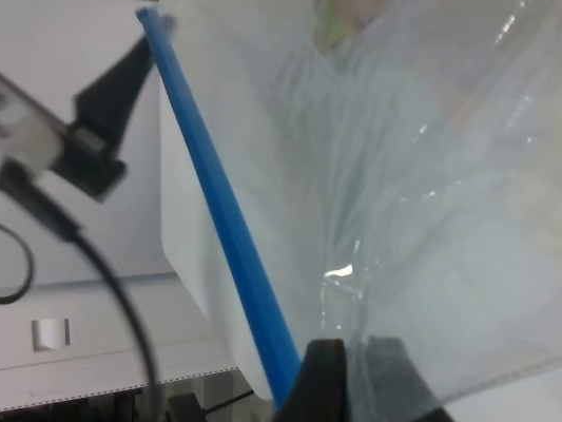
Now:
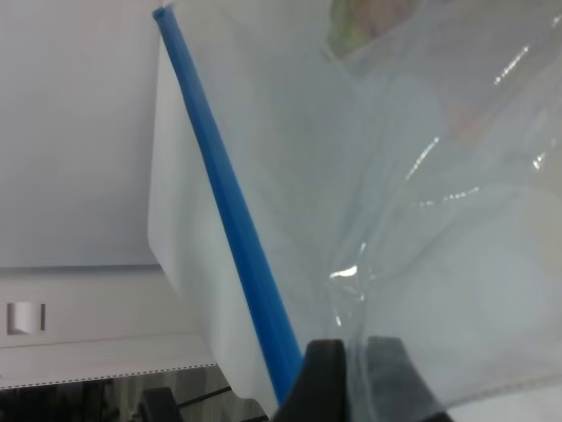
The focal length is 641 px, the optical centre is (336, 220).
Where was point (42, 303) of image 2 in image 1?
[66, 318]
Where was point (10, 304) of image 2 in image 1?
[34, 321]
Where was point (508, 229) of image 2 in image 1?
[513, 212]
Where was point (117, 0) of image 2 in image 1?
[114, 12]
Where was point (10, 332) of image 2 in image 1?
[36, 349]
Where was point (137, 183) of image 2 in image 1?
[148, 193]
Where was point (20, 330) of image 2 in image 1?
[46, 347]
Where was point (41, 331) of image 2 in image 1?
[66, 346]
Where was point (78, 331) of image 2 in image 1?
[103, 344]
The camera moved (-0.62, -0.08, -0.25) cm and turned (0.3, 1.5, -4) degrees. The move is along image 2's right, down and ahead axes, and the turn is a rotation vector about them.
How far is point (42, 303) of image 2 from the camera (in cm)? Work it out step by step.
In image 1: (66, 318)
Lens distortion: small
With the camera's turn undone = (66, 318) rotated by (-0.3, -1.5, 4) degrees = (39, 303)
Parallax in x = 39 − 42 = -3 px, too small to triangulate
Depth by eye ≈ 137.7 cm
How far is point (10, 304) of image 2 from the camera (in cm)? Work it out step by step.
In image 1: (34, 321)
Lens distortion: small
With the camera's turn undone = (34, 321) rotated by (-0.3, -1.5, 4) degrees = (6, 304)
Parallax in x = 6 − 10 = -4 px, too small to triangulate
Depth by eye ≈ 135.3 cm
